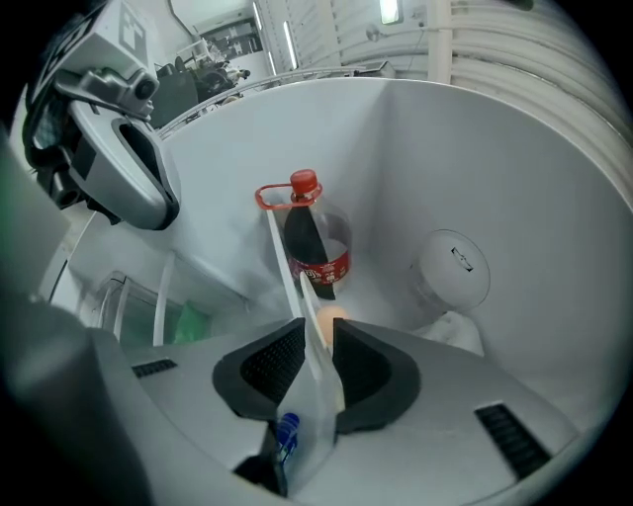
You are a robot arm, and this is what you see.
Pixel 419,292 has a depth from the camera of 24.7 centimetres.
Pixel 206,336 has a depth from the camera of 34.5 centimetres.
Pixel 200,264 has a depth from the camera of 25.8 centimetres.
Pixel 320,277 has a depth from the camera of 23.6 centimetres.
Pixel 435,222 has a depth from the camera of 17.9 centimetres.
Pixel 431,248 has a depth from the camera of 19.7 centimetres.
